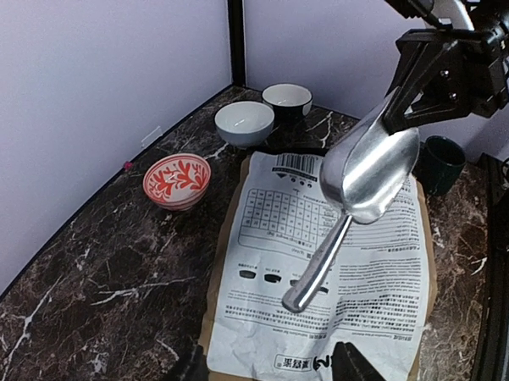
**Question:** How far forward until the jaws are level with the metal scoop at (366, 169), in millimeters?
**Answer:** 105mm

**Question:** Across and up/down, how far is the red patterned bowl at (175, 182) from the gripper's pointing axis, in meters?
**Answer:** 0.162m to the left, 0.081m down

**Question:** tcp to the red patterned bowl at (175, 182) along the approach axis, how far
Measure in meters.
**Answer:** 0.411m

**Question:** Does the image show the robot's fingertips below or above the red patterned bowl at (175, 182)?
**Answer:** below

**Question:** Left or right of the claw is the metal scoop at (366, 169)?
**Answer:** right

